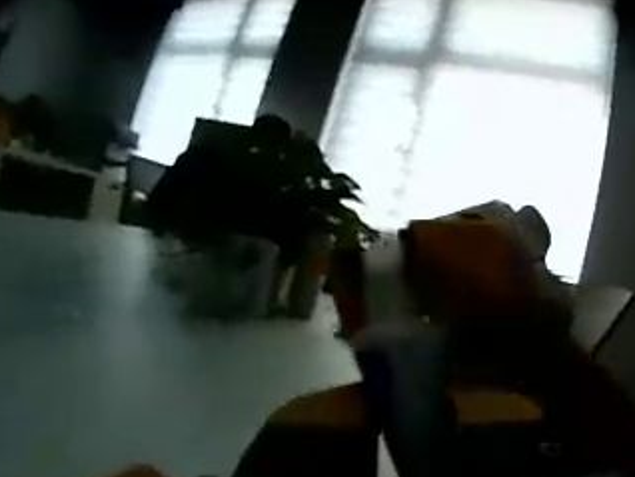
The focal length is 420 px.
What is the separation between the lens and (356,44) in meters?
2.90

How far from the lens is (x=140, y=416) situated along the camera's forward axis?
34.2 centimetres

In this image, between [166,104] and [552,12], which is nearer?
[552,12]

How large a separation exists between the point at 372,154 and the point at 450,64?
2.664 feet

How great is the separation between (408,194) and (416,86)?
0.75 metres

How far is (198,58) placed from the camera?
383.1 cm

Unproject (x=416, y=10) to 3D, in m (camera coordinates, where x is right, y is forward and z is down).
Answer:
(0.664, 2.681, -1.664)

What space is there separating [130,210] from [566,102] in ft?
8.21

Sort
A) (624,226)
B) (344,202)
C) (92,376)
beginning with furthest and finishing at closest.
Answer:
(624,226) > (344,202) > (92,376)

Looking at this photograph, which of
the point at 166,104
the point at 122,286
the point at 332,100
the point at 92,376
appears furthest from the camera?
the point at 166,104

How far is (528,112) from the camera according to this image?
2.25m

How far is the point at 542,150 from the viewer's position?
2191mm

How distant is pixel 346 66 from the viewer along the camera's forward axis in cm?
292.5

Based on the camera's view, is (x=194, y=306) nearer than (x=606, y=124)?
Yes

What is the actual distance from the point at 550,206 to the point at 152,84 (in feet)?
13.49

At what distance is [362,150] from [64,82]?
3.81 meters

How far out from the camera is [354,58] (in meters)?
2.90

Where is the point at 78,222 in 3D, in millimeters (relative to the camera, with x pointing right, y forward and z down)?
(-694, 1065, -28)

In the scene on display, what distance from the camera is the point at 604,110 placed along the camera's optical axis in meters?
1.99

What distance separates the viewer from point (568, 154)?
82.81 inches

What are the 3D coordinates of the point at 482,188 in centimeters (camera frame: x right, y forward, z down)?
(98.6, 236.9, -29.7)

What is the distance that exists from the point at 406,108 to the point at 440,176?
53.8 centimetres
